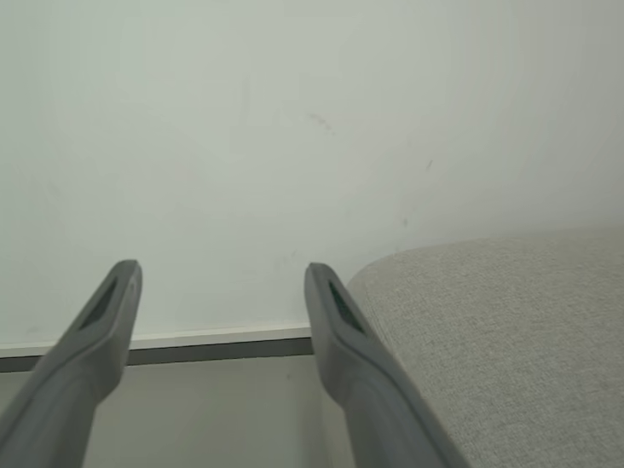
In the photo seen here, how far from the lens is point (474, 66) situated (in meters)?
0.617

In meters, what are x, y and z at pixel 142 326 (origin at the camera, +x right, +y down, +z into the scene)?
(-0.317, 0.173, 0.737)

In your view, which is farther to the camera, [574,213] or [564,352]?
[574,213]

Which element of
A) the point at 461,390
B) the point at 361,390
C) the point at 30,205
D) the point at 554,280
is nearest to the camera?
the point at 361,390

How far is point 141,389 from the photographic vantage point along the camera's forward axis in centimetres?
72.0

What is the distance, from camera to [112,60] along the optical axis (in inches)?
21.29

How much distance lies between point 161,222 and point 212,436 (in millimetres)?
355

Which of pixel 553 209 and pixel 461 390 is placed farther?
pixel 553 209

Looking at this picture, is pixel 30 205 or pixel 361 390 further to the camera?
pixel 30 205

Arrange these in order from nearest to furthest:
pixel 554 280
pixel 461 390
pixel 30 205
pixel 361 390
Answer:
pixel 361 390
pixel 461 390
pixel 554 280
pixel 30 205

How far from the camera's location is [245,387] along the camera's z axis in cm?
73.2

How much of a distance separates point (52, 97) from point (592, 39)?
74.4 cm

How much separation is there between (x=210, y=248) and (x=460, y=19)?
0.478m

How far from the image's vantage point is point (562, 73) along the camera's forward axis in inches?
25.05

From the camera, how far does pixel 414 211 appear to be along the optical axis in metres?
0.703

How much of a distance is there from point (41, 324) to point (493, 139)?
0.829 meters

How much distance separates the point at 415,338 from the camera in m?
0.347

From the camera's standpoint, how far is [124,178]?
2.011ft

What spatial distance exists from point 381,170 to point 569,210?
0.311 metres

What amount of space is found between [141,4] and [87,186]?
0.276 metres

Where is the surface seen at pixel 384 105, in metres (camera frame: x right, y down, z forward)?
(0.098, -0.181, 0.623)

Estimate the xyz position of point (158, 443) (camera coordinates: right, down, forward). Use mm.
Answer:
(-242, 335, 618)

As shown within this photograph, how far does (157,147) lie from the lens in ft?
1.969
